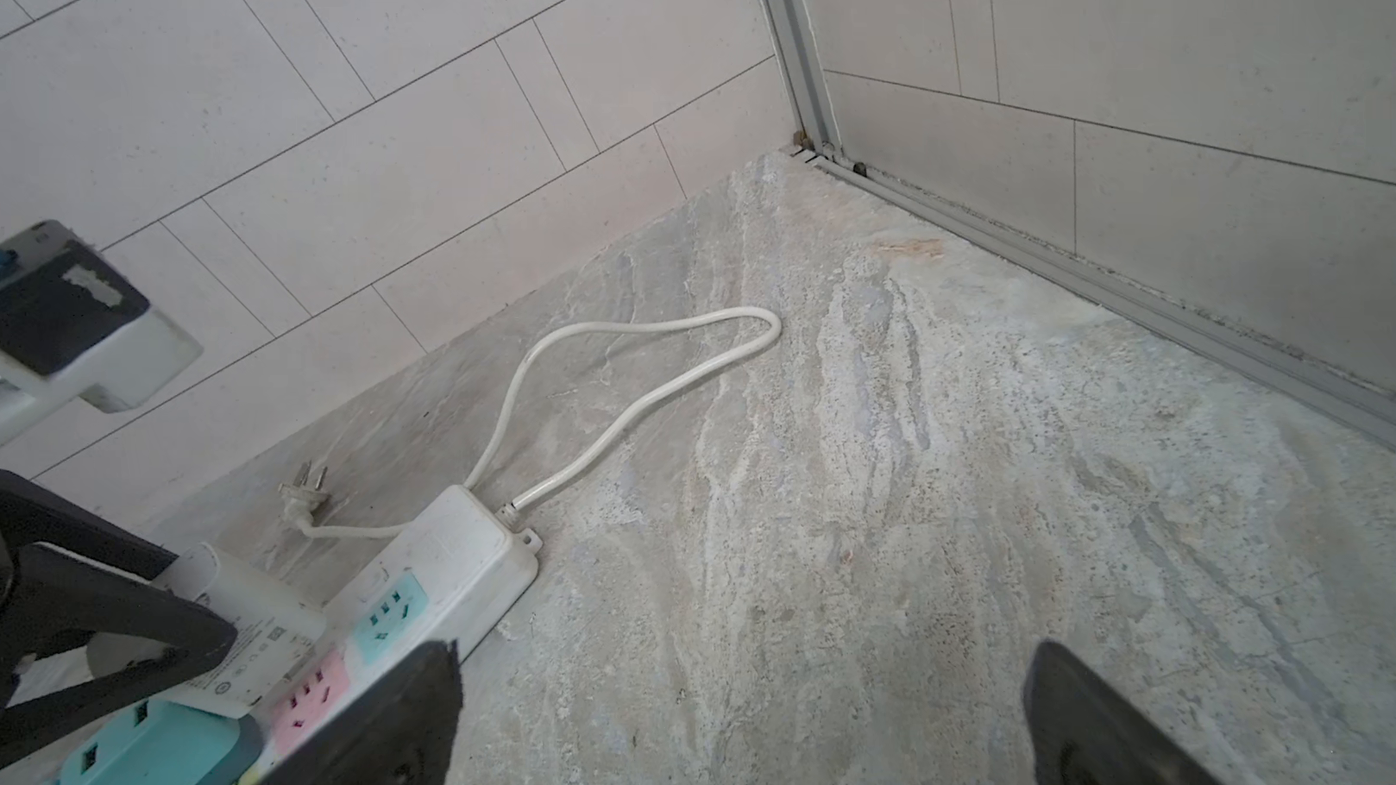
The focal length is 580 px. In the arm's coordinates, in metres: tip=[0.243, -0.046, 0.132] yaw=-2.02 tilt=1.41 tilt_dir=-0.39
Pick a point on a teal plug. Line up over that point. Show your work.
Teal plug: pixel (166, 752)
Spot straight below the gripper: below the picture
Error right in the picture ≈ -0.274 m
Error up in the picture ≈ 0.046 m
Picture right, in the arm's axes = (cos(yaw), sin(yaw)) = (cos(-2.02), sin(-2.02)) = (-0.434, -0.901)
Picture up, in the arm's axes = (-sin(yaw), cos(yaw)) = (0.901, -0.434)
Move = error right × picture right + error up × picture up = -0.274 × (-0.434, -0.901) + 0.046 × (0.901, -0.434) = (0.160, 0.227) m
New position = tip + move = (0.243, -0.046) + (0.160, 0.227) = (0.403, 0.181) m
Distance to move = √(0.160² + 0.227²) = 0.278 m
Lined up already (within 0.02 m)? 0.278 ≥ 0.02, so no
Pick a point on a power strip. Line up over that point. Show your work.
Power strip: pixel (455, 569)
Spot straight below the gripper: below the picture
Error right in the picture ≈ -0.194 m
Error up in the picture ≈ 0.125 m
Picture right, in the arm's axes = (cos(yaw), sin(yaw)) = (cos(-2.02), sin(-2.02)) = (-0.434, -0.901)
Picture up, in the arm's axes = (-sin(yaw), cos(yaw)) = (0.901, -0.434)
Move = error right × picture right + error up × picture up = -0.194 × (-0.434, -0.901) + 0.125 × (0.901, -0.434) = (0.197, 0.121) m
New position = tip + move = (0.243, -0.046) + (0.197, 0.121) = (0.440, 0.075) m
Distance to move = √(0.197² + 0.121²) = 0.231 m
Lined up already (within 0.02 m)? 0.231 ≥ 0.02, so no
